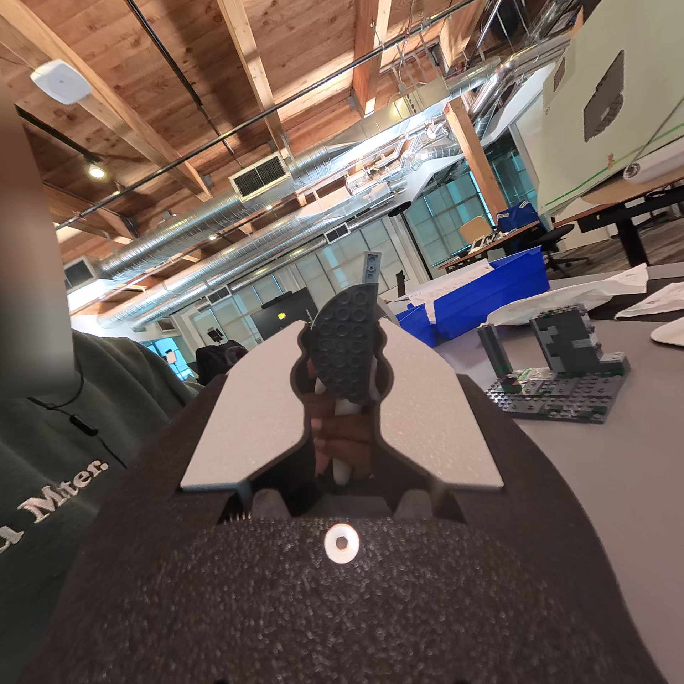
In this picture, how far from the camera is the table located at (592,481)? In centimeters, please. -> Roughly 19.4 cm from the viewpoint.
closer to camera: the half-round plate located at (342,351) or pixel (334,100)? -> Going with the half-round plate located at (342,351).
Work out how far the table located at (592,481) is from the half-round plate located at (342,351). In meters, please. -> 0.199 m or so.
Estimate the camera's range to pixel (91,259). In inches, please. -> Close to 138.7 in.
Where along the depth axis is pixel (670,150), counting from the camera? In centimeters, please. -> 23.4 cm, roughly.
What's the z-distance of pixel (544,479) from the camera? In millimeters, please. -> Looks like 64 mm.
